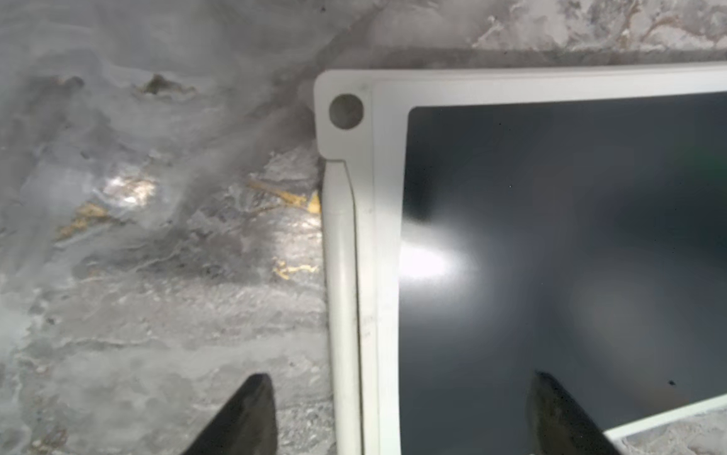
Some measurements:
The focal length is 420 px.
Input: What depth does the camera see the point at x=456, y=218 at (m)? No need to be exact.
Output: 0.12m
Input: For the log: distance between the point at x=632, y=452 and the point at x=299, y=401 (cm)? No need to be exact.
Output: 16cm
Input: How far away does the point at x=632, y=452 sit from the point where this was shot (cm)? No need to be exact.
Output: 20cm
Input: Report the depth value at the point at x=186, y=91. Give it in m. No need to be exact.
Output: 0.09m
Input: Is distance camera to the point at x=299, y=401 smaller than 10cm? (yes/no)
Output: no
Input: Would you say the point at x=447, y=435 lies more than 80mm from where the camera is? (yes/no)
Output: yes
